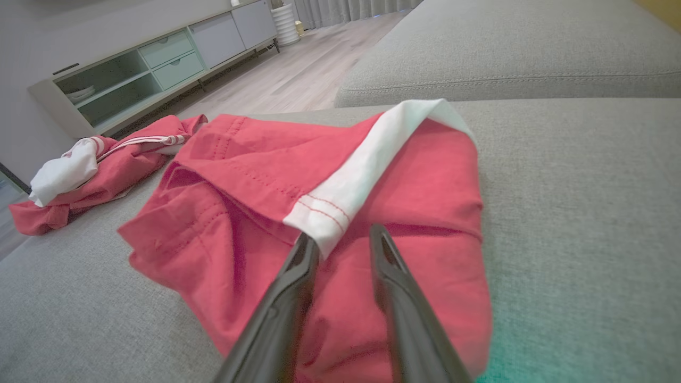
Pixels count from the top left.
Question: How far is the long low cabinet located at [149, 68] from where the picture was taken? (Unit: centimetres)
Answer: Roughly 173.7cm.

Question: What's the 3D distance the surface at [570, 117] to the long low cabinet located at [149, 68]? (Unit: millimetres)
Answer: Roughly 2324mm.

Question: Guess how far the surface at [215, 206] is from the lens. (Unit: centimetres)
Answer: Roughly 11.5cm.

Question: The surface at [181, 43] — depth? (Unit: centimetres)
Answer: Roughly 190.0cm.

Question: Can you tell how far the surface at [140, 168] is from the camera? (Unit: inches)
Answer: Roughly 11.1in.

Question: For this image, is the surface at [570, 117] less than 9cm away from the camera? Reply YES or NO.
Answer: NO.

